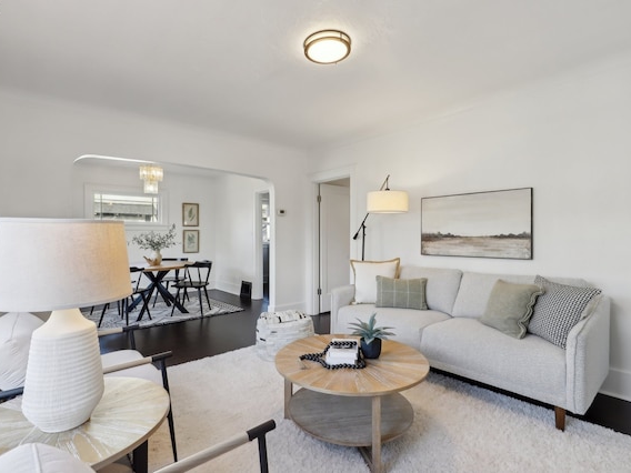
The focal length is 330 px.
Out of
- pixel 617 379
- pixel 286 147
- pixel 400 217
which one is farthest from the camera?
pixel 286 147

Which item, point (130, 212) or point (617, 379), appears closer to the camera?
point (617, 379)

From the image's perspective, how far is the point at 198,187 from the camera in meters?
7.36

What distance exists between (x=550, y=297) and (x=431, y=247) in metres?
1.39

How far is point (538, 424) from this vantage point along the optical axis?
2180mm

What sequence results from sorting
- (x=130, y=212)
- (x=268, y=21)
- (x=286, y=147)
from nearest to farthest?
(x=268, y=21)
(x=286, y=147)
(x=130, y=212)

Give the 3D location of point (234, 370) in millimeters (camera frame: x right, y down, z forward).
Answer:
(-738, 1220, 3002)

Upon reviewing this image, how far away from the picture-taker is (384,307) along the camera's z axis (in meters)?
3.40

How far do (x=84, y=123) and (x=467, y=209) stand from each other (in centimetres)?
404

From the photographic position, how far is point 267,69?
8.70 feet

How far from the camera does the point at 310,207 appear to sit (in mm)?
5297

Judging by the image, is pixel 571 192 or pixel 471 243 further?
pixel 471 243

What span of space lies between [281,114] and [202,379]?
9.13ft

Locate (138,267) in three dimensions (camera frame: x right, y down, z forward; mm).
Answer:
(-2654, 456, 4871)

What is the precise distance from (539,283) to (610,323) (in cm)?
57

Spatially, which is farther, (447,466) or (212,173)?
(212,173)

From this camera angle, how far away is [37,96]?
303 cm

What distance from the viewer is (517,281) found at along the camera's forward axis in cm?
297

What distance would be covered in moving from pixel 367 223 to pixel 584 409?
2.89 meters

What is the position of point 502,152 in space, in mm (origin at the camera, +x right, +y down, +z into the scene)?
(1803, -811, 3272)

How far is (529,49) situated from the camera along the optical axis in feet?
8.03

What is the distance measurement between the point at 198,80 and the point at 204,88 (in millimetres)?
153

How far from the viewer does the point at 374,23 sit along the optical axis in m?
2.09
